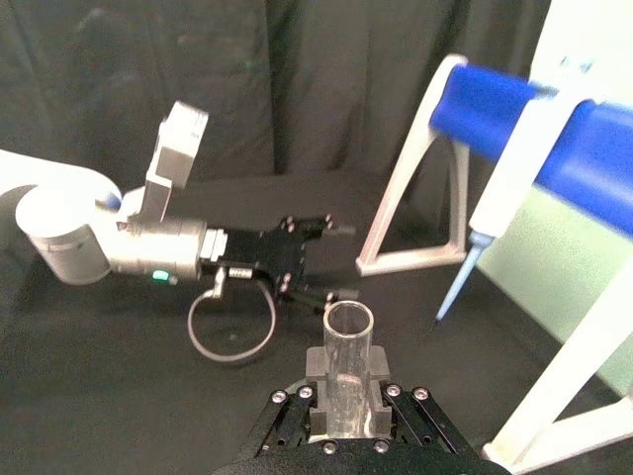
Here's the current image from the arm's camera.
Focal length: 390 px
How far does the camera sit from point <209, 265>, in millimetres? Approx. 356 millimetres.
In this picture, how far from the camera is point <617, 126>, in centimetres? Approx. 25.5 centimetres.
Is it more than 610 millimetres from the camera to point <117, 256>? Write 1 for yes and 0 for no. 0
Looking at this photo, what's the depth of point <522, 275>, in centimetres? Approx. 84.7 centimetres.
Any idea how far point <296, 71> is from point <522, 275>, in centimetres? Approx. 63.7 centimetres.
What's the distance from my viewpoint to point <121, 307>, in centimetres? Approx. 45.4 centimetres.
